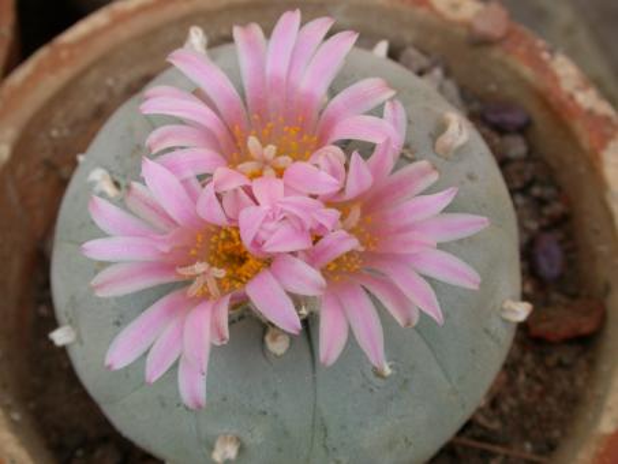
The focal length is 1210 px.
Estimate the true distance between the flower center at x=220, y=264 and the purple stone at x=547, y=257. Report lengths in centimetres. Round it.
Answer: Roughly 10 cm.
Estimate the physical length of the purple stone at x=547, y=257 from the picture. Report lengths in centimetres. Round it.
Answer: Estimated 1 cm.
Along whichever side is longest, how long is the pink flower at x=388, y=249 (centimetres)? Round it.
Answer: 4 cm.
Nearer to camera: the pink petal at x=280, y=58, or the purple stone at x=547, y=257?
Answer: The pink petal is the nearer one.
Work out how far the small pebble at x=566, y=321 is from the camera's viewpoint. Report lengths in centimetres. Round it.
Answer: Maybe 25 cm.
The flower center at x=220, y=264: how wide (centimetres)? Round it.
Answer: The flower center at x=220, y=264: about 1 cm.
